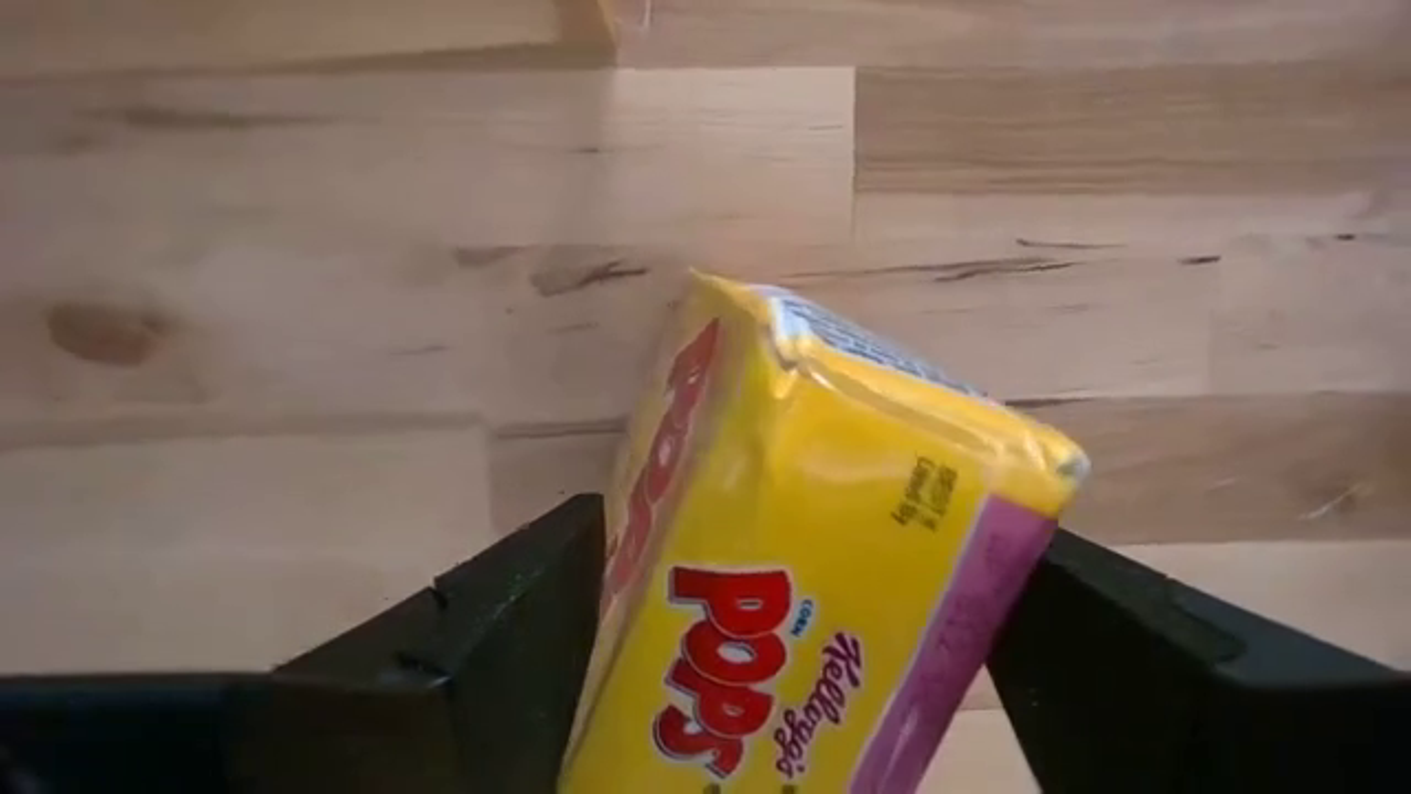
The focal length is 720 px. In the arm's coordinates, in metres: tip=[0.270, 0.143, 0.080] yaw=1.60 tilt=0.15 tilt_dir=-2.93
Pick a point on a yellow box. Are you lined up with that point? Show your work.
Yellow box: at (841, 495)
Going straight down, the gripper lands at: (784, 521)
Gap right in the picture ≈ 0.003 m
Gap up in the picture ≈ 0.016 m
Picture right, in the arm's axes = (cos(yaw), sin(yaw)) = (cos(1.60), sin(1.60)) = (-0.029, 1.000)
Picture up, in the arm's axes = (-sin(yaw), cos(yaw)) = (-1.000, -0.029)
Move = gap right × picture right + gap up × picture up = 0.003 × (-0.029, 1.000) + 0.016 × (-1.000, -0.029) = (-0.016, 0.003) m
Goal = tip + move = (0.270, 0.143) + (-0.016, 0.003) = (0.254, 0.146) m
Length of the move = √((-0.016)² + 0.003²) = 0.016 m
Lined up (within 0.02 m)? 0.016 < 0.02, so yes
